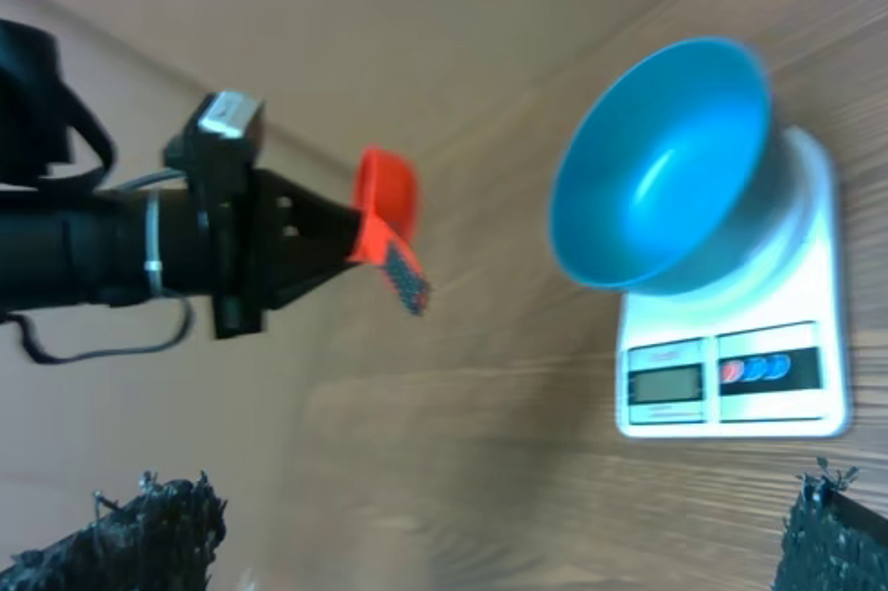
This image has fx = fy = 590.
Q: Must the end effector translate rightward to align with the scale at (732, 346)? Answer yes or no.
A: Yes.
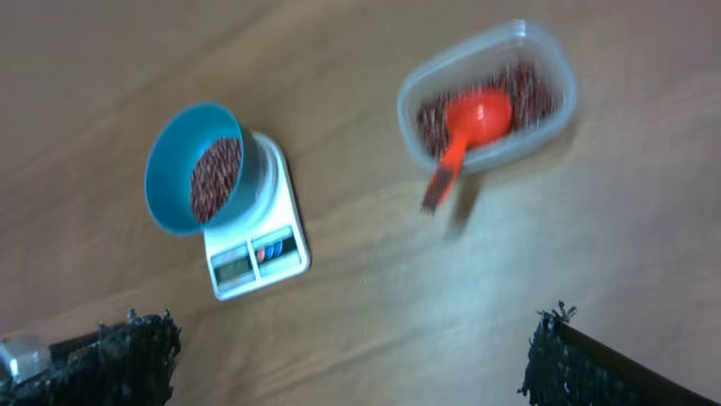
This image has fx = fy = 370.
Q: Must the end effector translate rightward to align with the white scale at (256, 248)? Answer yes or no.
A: No.
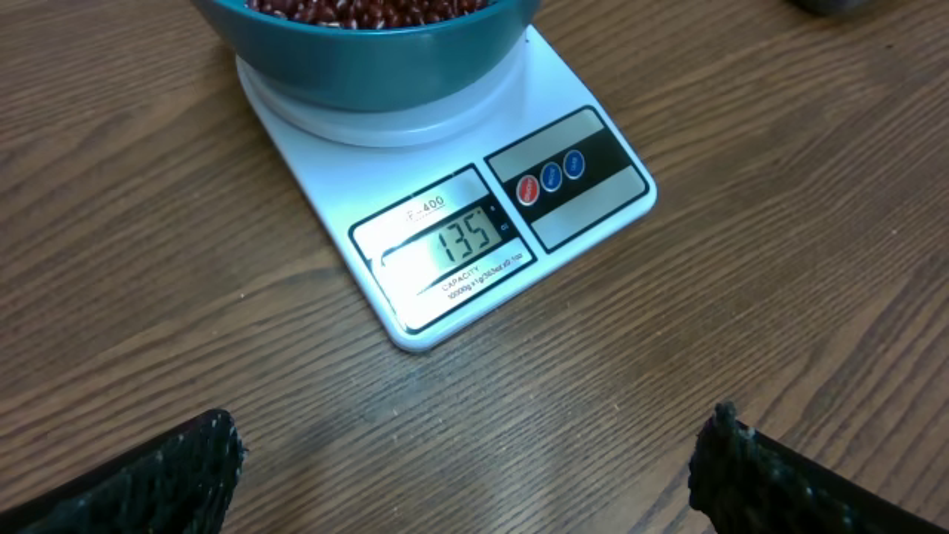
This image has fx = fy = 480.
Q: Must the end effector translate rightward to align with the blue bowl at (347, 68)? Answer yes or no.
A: No.
